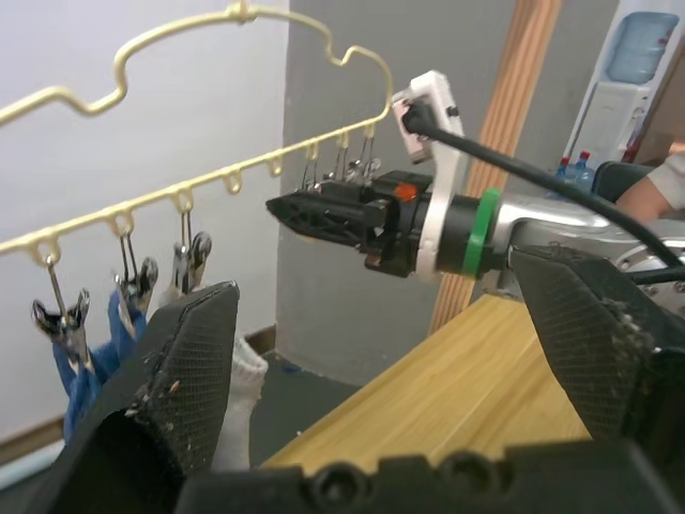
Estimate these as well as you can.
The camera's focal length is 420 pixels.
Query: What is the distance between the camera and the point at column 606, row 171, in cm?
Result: Depth: 104.4 centimetres.
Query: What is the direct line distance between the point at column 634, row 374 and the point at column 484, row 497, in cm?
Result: About 3.2 centimetres, straight-line.
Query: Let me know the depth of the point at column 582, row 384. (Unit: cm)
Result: It's 7.8 centimetres away.
